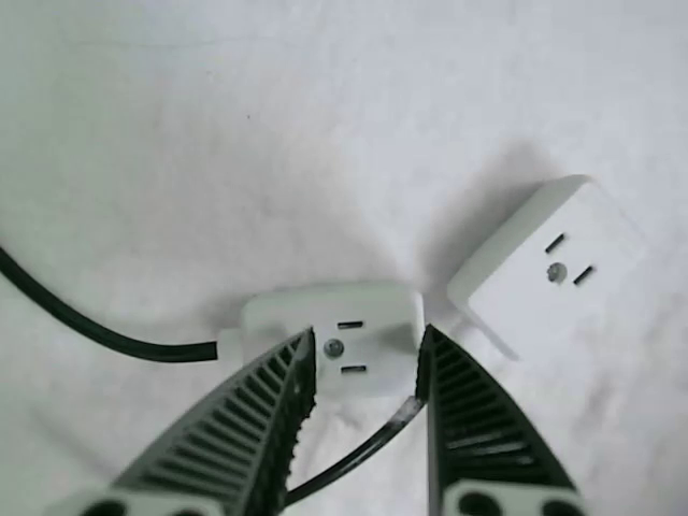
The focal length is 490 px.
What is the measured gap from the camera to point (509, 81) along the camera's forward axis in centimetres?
13.7

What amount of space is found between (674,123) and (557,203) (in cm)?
5.0

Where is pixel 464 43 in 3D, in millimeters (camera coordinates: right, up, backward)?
(36, 57, -135)

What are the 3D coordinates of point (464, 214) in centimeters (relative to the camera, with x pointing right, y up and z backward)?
(3.8, 1.1, -14.1)

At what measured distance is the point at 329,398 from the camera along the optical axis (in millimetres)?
126

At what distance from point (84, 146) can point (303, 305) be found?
0.241ft

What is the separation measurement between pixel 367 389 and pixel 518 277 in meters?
0.048

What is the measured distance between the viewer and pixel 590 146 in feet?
0.460

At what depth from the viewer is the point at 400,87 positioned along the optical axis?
135 mm

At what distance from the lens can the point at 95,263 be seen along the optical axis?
137 mm

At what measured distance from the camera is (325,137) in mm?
136

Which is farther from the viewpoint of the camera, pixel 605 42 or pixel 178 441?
pixel 605 42

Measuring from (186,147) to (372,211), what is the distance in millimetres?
54

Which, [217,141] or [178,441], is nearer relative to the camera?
[178,441]

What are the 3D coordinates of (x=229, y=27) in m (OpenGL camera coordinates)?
(-0.028, 0.060, -0.131)

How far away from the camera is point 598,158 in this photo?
0.141 meters

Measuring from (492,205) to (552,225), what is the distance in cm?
2.0

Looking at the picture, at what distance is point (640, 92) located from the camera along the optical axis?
13.9 cm

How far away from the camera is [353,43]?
13.3 cm

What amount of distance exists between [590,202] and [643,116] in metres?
0.039
